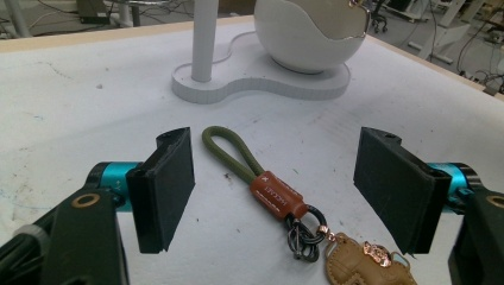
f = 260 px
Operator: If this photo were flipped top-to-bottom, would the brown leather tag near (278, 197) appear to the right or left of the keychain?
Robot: left
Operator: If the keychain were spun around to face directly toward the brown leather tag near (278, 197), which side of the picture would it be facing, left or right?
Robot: left
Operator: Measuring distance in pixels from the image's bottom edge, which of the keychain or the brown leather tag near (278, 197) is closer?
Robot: the keychain
